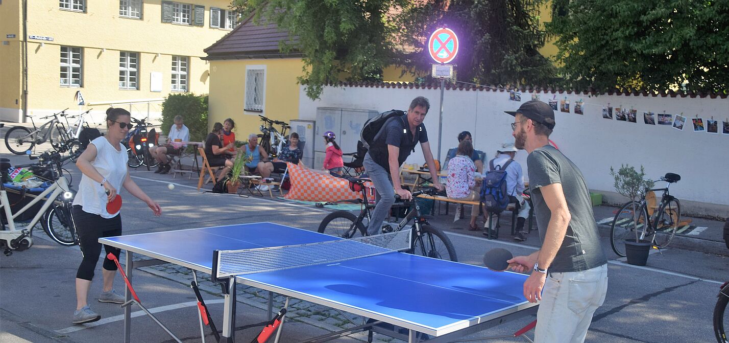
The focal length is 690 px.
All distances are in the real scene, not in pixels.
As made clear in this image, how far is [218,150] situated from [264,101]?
8118 mm

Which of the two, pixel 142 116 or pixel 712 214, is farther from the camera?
pixel 142 116

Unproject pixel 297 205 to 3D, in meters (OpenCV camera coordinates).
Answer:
(-1.26, 0.63, 12.91)

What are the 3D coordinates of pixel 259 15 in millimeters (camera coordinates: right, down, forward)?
(-3036, -4484, 19781)

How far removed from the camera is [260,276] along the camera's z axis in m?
3.84

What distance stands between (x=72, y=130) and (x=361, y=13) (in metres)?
9.69

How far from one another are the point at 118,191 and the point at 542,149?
3.90 meters

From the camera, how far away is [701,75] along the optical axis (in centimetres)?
1301

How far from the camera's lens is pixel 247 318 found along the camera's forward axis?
232 inches

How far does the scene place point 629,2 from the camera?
39.3 ft

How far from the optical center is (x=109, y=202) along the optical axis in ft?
18.2

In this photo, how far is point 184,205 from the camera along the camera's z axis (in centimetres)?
1216

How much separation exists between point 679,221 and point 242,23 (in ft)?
59.6

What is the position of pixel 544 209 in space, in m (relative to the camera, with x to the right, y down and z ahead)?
(0.86, 0.18, 3.28)

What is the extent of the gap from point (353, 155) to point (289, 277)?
477 inches

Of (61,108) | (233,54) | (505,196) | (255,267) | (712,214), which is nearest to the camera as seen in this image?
(255,267)

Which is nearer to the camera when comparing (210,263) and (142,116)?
(210,263)

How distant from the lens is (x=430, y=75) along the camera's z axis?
19.0m

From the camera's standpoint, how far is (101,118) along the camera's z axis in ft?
114

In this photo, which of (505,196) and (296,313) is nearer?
(296,313)

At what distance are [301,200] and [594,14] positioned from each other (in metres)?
6.50

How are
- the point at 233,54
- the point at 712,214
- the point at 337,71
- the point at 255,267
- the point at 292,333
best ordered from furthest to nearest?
the point at 233,54 > the point at 337,71 > the point at 712,214 > the point at 292,333 > the point at 255,267

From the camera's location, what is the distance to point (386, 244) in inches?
196
